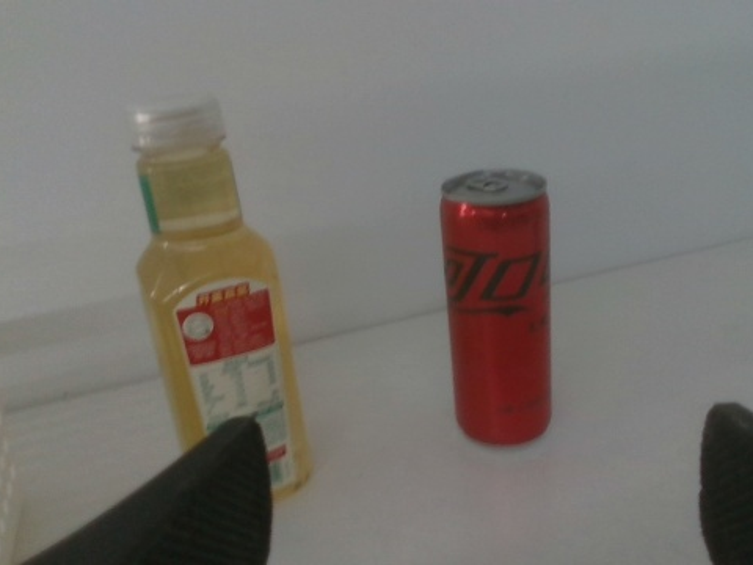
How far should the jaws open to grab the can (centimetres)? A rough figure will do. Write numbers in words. five centimetres
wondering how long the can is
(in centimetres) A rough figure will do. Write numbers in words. fifteen centimetres
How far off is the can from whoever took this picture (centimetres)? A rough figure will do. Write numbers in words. thirty-six centimetres
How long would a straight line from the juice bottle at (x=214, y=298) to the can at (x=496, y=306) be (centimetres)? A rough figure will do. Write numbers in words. thirteen centimetres
